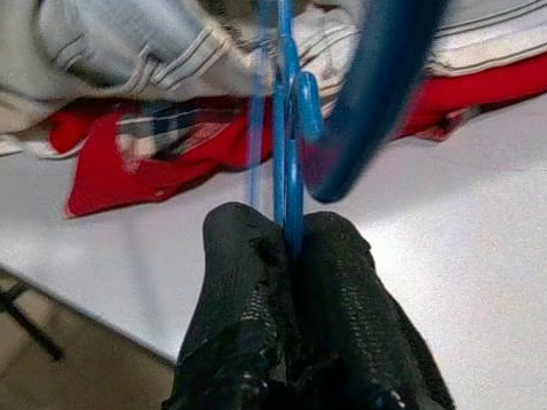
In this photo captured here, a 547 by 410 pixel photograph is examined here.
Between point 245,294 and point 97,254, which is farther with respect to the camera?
point 97,254

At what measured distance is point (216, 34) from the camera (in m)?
0.22

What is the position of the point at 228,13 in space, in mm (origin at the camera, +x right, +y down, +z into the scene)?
(-27, -115, 272)

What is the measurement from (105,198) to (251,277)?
218 mm

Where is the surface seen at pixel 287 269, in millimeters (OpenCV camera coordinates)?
(2, 11, 76)

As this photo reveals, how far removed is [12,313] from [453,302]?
0.86 metres

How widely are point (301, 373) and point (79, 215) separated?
247 mm

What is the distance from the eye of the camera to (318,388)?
62mm

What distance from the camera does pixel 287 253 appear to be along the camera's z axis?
0.08m

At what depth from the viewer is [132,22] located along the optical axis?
0.728ft

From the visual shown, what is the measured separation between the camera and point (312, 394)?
0.06m

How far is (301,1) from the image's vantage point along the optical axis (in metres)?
0.28

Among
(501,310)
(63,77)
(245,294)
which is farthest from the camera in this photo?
(63,77)

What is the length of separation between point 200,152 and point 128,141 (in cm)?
4.0

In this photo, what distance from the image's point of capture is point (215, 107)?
10.09 inches

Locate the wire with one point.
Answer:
(280, 91)

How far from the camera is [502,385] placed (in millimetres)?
172

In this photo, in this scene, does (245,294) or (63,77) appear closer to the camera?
(245,294)
